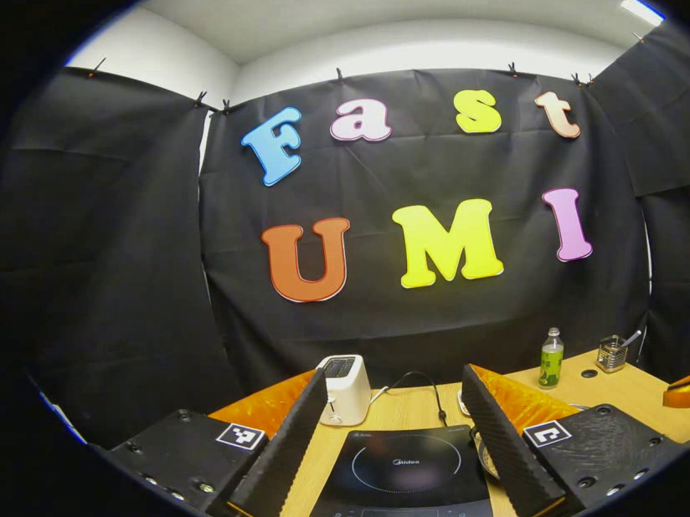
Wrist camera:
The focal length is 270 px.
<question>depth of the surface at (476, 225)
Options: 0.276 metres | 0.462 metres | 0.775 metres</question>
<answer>0.775 metres</answer>
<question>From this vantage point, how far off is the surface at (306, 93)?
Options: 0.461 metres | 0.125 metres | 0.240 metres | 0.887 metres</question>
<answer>0.887 metres</answer>
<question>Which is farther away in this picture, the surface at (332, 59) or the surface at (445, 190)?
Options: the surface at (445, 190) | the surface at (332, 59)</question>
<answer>the surface at (332, 59)</answer>
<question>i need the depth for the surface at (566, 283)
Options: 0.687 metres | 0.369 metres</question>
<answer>0.687 metres</answer>
